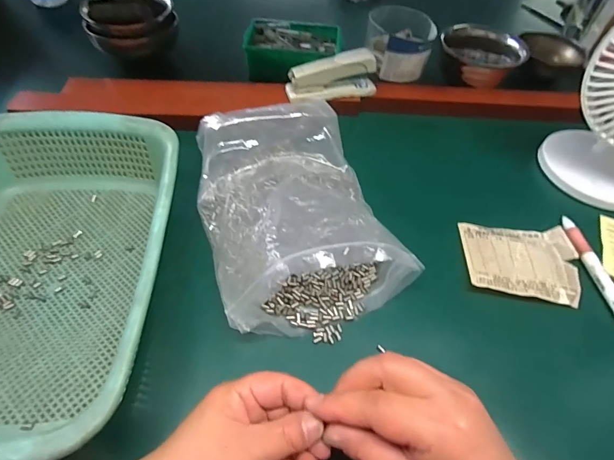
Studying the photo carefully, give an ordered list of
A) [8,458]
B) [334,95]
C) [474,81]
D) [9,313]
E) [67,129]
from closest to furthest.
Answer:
[8,458] → [9,313] → [67,129] → [334,95] → [474,81]

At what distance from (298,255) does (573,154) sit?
1.358 feet

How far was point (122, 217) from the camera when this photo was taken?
15.17 inches

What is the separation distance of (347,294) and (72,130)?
0.31 m

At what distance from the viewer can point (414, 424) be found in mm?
199

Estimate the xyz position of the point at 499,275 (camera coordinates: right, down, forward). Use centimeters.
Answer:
(18.6, 4.4, 37.0)

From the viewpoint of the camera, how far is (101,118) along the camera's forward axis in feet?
1.16

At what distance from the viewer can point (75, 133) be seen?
366mm

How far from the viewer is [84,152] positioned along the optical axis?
0.39 m

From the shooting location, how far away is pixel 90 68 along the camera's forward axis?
80.8 cm

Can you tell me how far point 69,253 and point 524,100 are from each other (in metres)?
0.61

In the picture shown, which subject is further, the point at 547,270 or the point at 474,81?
the point at 474,81

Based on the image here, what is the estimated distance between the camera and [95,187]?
0.40 m

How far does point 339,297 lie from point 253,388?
129mm

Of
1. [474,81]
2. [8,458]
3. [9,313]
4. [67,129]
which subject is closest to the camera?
[8,458]

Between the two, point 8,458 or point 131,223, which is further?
point 131,223

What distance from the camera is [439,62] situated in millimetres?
564

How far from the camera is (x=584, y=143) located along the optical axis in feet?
1.62

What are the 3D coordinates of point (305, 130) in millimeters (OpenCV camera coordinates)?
(-3, -115, 430)

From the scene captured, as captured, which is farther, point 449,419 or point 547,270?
point 547,270

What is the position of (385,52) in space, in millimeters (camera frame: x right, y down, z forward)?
(108, -248, 520)

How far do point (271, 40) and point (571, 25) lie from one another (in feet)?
1.85

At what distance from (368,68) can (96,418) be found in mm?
471
